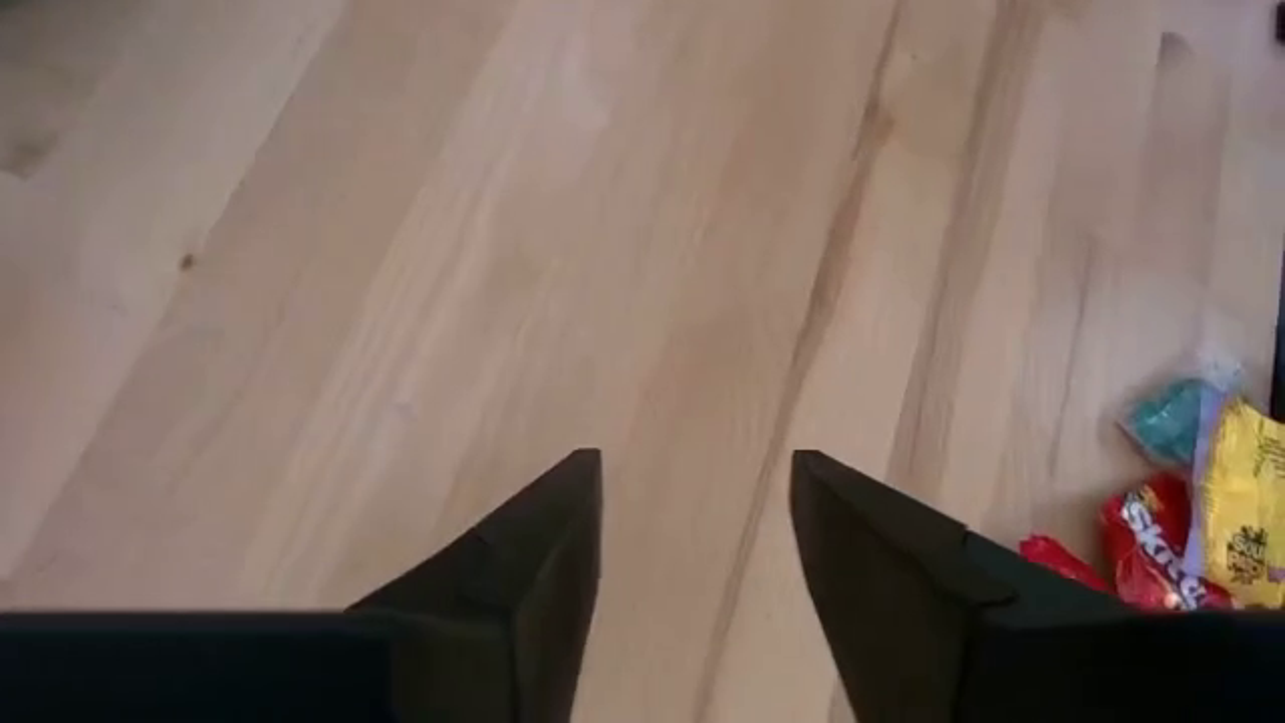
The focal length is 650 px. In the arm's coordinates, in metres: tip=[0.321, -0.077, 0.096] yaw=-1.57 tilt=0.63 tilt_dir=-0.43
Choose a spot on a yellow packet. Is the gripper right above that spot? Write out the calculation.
Yellow packet: at (1241, 483)
Spot straight below the gripper: (586, 494)
Offset right in the picture ≈ 0.249 m
Offset up in the picture ≈ 0.006 m
Picture right, in the arm's axes = (cos(yaw), sin(yaw)) = (cos(-1.57), sin(-1.57)) = (0.001, -1.000)
Picture up, in the arm's axes = (-sin(yaw), cos(yaw)) = (1.000, 0.001)
Move = offset right · picture right + offset up · picture up = 0.249 · (0.001, -1.000) + 0.006 · (1.000, 0.001) = (0.006, -0.249) m
Goal = tip + move = (0.321, -0.077) + (0.006, -0.249) = (0.327, -0.326) m
Distance to move = √(0.006² + (-0.249)²) = 0.249 m
Lined up (within 0.02 m)? 0.249 ≥ 0.02, so no
